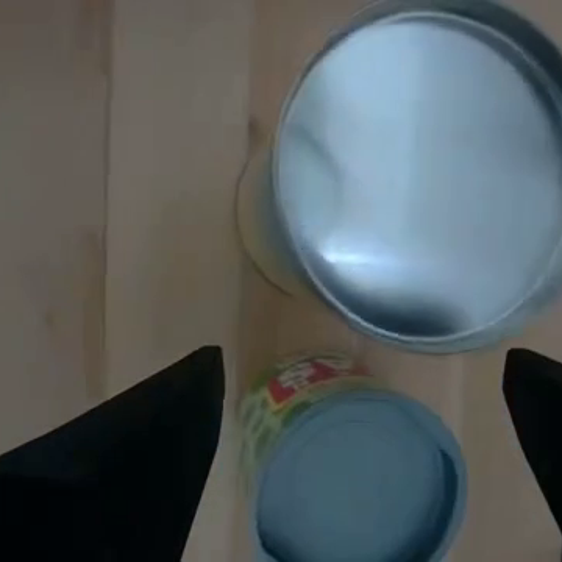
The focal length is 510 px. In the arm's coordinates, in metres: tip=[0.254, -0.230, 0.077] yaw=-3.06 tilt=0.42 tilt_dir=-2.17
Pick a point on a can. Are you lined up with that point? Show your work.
Can: pixel (352, 461)
Going straight down, the gripper lands at: (295, 333)
Offset right in the picture ≈ 0.004 m
Offset up in the picture ≈ -0.028 m
Picture right, in the arm's axes = (cos(yaw), sin(yaw)) = (cos(-3.06), sin(-3.06)) = (-0.997, -0.082)
Picture up, in the arm's axes = (-sin(yaw), cos(yaw)) = (0.082, -0.997)
Move = offset right × picture right + offset up × picture up = 0.004 × (-0.997, -0.082) + (-0.028) × (0.082, -0.997) = (-0.006, 0.028) m
Goal = tip + move = (0.254, -0.230) + (-0.006, 0.028) = (0.248, -0.202) m
Distance to move = √((-0.006)² + 0.028²) = 0.029 m
Lined up (within 0.02 m)? 0.029 ≥ 0.02, so no
